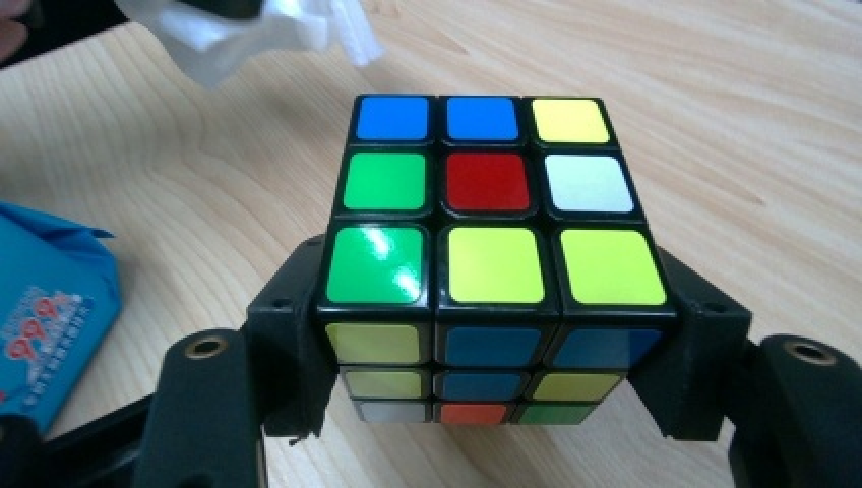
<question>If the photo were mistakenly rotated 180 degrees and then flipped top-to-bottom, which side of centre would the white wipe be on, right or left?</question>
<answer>Right</answer>
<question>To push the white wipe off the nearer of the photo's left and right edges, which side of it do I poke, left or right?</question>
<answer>Right</answer>
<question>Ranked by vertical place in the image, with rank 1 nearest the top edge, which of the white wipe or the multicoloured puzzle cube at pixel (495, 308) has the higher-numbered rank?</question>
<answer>The multicoloured puzzle cube</answer>
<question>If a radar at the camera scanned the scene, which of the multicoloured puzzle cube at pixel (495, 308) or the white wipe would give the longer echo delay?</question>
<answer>The white wipe</answer>
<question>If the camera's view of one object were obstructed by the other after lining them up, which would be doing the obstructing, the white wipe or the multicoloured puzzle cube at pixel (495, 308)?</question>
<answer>The multicoloured puzzle cube</answer>
